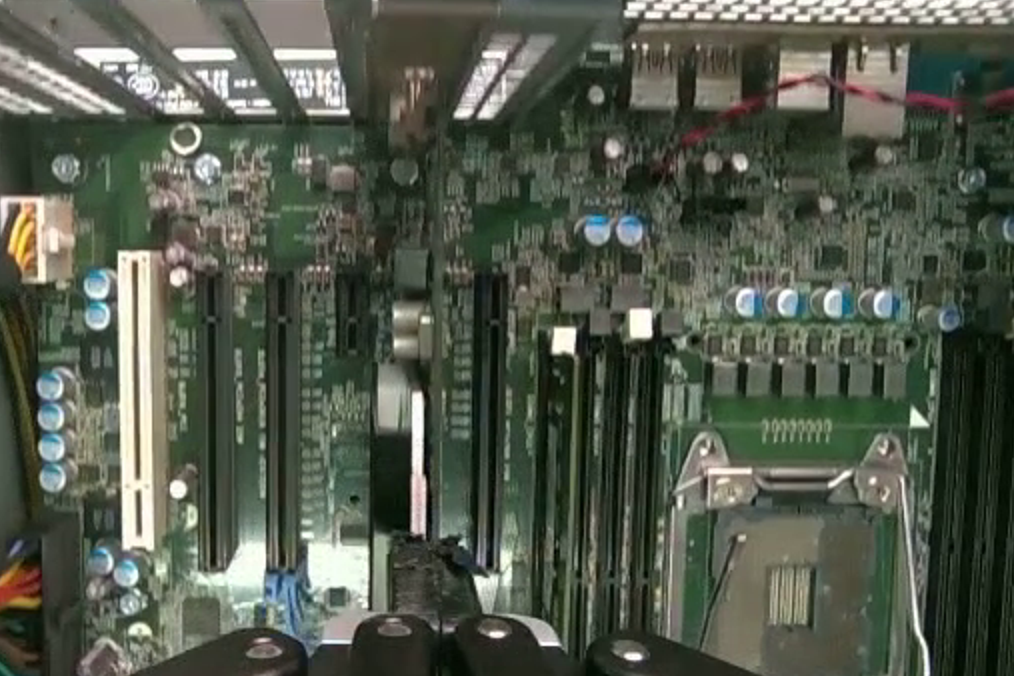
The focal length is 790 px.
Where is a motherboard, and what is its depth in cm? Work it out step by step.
Location: (623, 355)
Endpoints: (40, 350), (937, 414)
Apparent size = √((937 − 40)² + (414 − 350)²) = 899 px
Real size ≈ 27.6 cm
Distance = focal length × real size / apparent size = 790 × 27.6 / 899 = 24.3 cm
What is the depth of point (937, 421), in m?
0.24
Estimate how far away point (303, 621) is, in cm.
24.0
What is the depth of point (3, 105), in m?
0.20
